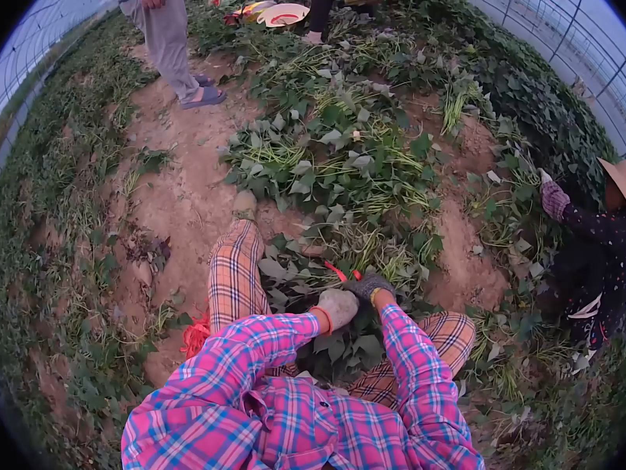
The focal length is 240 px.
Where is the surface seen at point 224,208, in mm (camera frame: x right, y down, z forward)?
(-340, -102, 871)

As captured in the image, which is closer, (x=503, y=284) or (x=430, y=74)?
(x=503, y=284)

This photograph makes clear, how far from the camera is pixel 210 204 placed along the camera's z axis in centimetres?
87.4

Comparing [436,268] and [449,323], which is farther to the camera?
[436,268]

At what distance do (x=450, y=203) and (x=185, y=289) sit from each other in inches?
38.88

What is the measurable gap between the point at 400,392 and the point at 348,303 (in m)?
0.247

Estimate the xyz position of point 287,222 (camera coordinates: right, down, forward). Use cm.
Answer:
(-9.1, -4.5, 87.5)

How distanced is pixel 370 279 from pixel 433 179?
453mm

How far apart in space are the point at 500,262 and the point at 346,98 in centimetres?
86.0

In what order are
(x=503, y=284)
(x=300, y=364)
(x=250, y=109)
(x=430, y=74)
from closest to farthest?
(x=300, y=364)
(x=503, y=284)
(x=430, y=74)
(x=250, y=109)

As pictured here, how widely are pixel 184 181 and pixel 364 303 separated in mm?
880

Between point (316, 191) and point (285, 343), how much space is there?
2.175 feet

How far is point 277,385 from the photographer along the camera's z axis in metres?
0.267

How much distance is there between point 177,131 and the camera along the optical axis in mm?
1018

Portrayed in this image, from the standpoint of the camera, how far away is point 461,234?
2.392 feet

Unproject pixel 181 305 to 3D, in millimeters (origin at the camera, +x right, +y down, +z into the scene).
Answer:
(-455, 242, 713)

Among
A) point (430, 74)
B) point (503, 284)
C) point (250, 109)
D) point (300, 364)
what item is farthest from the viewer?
point (250, 109)

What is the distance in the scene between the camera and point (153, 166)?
0.909 metres

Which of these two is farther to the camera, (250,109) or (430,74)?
(250,109)

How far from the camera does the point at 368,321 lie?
562 mm

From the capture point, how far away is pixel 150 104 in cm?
110.4

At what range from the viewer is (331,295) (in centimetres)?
51.7

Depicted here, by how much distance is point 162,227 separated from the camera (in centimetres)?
81.3
